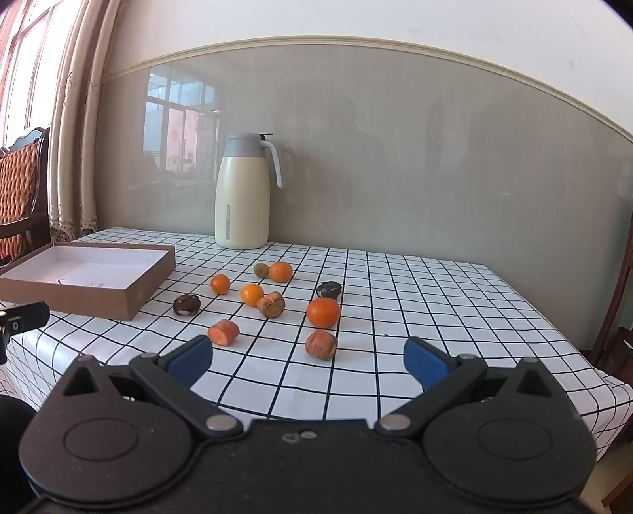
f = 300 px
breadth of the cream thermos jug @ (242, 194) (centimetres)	13.2
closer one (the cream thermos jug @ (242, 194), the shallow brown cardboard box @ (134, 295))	shallow brown cardboard box
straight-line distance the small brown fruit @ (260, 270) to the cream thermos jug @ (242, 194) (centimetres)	22.0
